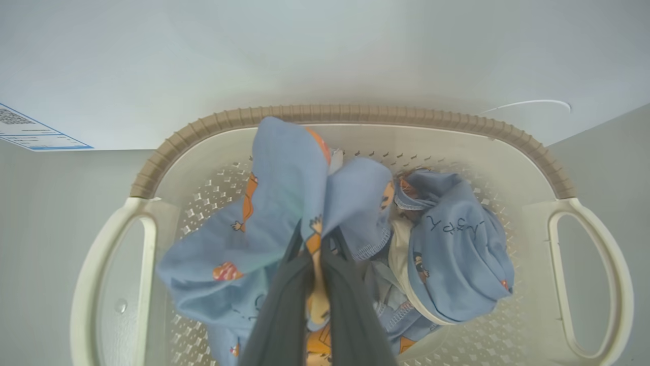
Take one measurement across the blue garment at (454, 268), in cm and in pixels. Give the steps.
Real size: about 12.0 cm
Opposite edges: (453, 174), (455, 323)
Size in the image = sqrt((455 - 453)^2 + (323 - 174)^2) = 149 px
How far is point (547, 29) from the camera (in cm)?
10.9
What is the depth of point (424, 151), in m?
0.201
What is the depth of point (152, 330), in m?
0.141
